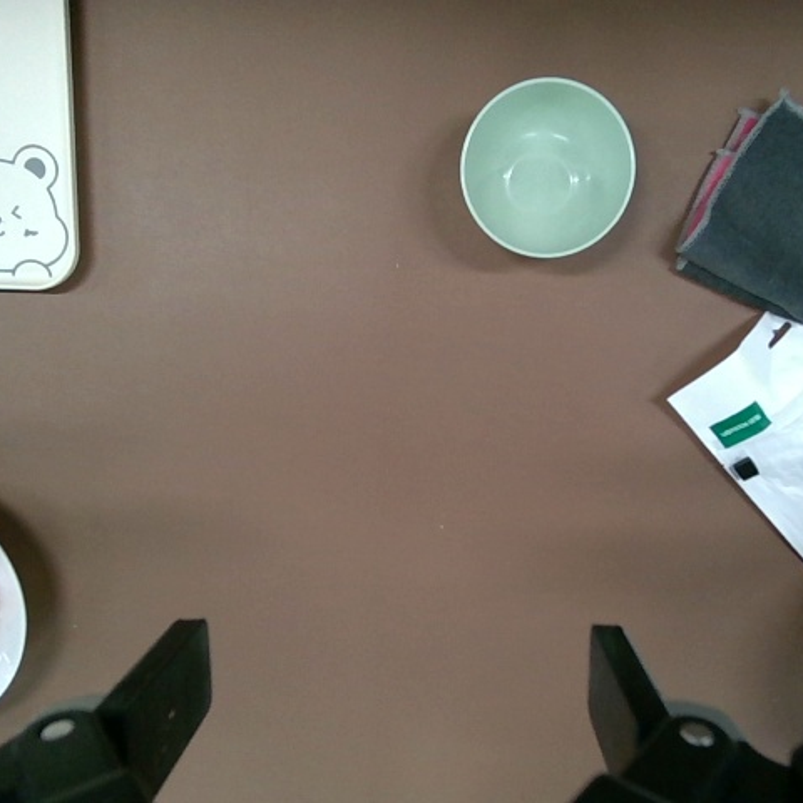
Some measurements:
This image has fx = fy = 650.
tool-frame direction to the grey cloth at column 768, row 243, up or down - Up.
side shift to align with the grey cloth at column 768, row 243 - Right by 256 mm.
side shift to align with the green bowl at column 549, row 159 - Right by 90 mm.
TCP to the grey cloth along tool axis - 337 mm.
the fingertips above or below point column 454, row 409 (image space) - Below.
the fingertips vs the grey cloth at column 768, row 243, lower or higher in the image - Lower.
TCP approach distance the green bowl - 346 mm.
